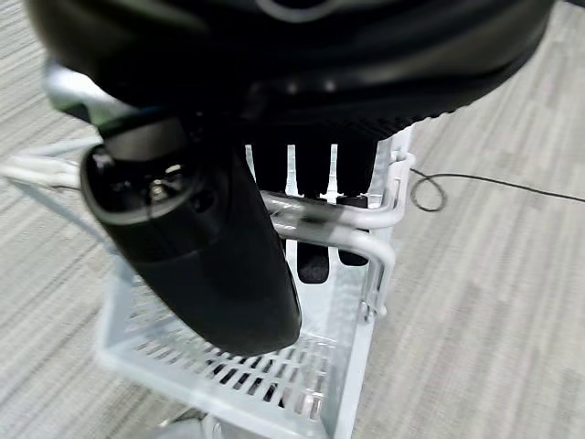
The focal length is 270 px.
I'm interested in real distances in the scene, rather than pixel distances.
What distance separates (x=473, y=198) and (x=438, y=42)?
971mm

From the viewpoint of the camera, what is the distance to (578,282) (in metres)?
0.733

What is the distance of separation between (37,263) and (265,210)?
36.17 inches

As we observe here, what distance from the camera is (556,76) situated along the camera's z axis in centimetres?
113.5

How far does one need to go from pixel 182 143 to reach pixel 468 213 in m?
0.949

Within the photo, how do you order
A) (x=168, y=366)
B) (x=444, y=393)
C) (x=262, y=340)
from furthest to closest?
(x=444, y=393) > (x=168, y=366) > (x=262, y=340)

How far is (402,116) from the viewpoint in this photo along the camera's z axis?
0.059m

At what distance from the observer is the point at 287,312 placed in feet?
0.293

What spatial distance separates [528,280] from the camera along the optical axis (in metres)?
0.732

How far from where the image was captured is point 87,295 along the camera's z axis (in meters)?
0.676

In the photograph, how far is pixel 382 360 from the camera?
623 millimetres

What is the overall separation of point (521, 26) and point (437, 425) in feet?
2.392

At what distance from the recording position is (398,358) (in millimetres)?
627

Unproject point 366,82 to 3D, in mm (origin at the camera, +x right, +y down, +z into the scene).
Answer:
(14, -27, 51)

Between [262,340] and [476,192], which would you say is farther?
[476,192]

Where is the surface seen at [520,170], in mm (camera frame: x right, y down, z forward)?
(748, -188, 898)
